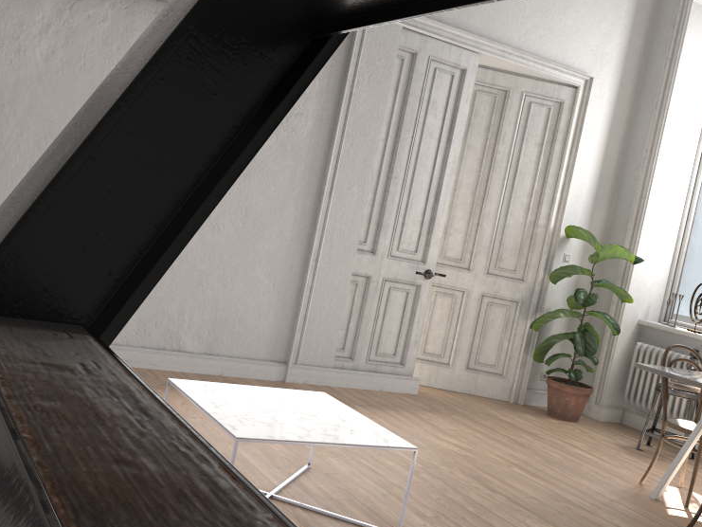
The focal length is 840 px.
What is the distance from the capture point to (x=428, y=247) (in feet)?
22.5

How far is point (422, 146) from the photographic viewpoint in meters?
6.72

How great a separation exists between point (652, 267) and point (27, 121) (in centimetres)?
538

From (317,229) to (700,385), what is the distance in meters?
2.79

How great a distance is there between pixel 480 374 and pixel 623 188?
7.00 ft

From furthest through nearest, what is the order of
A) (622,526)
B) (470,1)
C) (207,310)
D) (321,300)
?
(321,300), (207,310), (622,526), (470,1)

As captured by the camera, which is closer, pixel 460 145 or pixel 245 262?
pixel 245 262

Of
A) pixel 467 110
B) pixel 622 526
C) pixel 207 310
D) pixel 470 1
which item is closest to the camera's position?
pixel 470 1

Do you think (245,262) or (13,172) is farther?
(245,262)

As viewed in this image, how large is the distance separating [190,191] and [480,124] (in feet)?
23.1

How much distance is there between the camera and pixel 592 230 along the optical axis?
7.71m

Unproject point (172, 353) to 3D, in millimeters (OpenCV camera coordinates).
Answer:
(-1252, 630, 5850)

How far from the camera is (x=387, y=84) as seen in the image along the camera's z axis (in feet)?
21.1

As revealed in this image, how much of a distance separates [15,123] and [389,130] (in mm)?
2783

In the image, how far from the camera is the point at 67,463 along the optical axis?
24 cm

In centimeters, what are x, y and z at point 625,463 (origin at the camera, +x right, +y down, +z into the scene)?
(192, 140, 603)

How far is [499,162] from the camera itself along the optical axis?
7358 mm

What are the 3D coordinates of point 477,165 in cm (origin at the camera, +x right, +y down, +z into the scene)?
(110, -85, 736)

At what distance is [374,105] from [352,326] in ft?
5.65

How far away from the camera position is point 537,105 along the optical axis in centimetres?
739

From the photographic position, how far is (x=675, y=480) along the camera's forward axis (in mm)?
5864

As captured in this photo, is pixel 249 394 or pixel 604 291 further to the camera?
pixel 604 291

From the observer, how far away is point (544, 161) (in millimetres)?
7429
